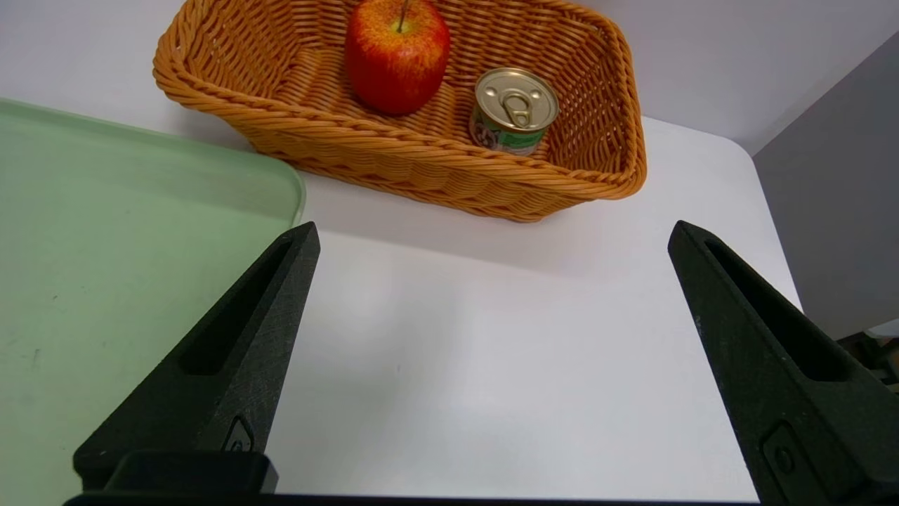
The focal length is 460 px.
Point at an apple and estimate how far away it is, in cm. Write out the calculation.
Position in the image: (397, 34)
Edge pixels: (345, 57), (447, 57)
Size in the image = 447 - 345 = 102 px
True size ≈ 7.3 cm
Distance = focal length * true size / size in the image = 460 * 7.3 / 102 = 32.9 cm
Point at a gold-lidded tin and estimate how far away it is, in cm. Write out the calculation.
Position in the image: (516, 107)
Edge pixels: (476, 103), (554, 119)
Size in the image = sqrt((554 - 476)^2 + (119 - 103)^2) = 80 px
True size ≈ 6.0 cm
Distance = focal length * true size / size in the image = 460 * 6.0 / 80 = 34.5 cm
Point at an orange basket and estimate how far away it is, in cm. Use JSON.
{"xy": [248, 62], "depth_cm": 32.0}
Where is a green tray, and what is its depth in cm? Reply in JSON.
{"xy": [145, 211], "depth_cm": 29.0}
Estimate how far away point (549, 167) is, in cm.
26.7
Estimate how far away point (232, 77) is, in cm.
30.1
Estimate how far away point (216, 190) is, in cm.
30.9
